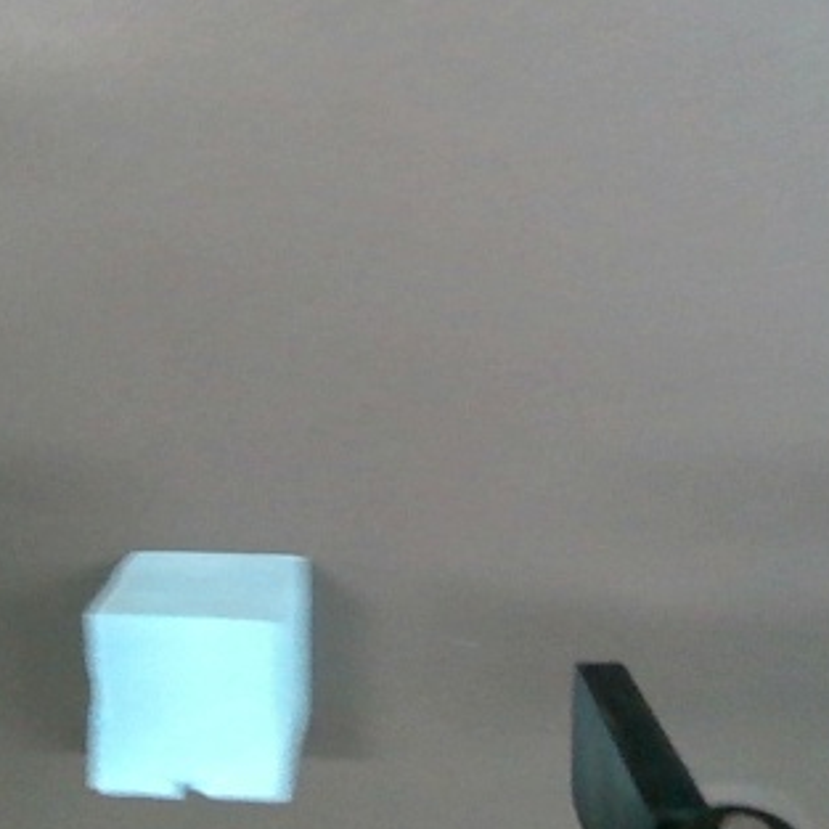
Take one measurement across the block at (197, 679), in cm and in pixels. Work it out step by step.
True size ≈ 7.8 cm
Edges: (197, 554), (197, 790)
Size in the image = 790 - 554 = 236 px
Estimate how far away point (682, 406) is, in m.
0.35
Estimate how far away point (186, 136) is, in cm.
34.5
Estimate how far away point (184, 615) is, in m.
0.30
